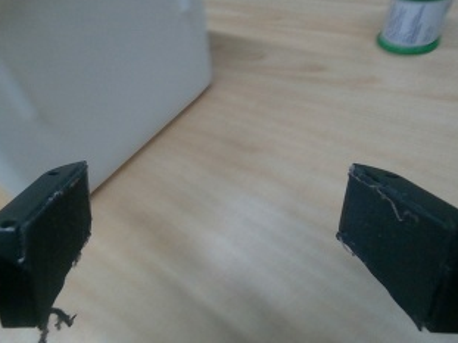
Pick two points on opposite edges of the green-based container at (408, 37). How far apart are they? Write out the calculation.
Physical span ≈ 3.5 cm
Opposite edges: (391, 10), (443, 27)
Span in the image = √((443 − 391)² + (27 − 10)²) = 55 px
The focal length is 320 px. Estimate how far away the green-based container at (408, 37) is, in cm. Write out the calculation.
Depth = focal length × physical span ÷ span in the image = 320 × 3.5 ÷ 55 = 20.4 cm
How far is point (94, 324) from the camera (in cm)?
14.2
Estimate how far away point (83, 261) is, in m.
0.165
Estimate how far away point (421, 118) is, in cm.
18.5
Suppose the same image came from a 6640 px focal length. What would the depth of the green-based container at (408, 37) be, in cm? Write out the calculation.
Depth = focal length × physical span ÷ span in the image = 6640 × 3.5 ÷ 55 = 422.5 cm
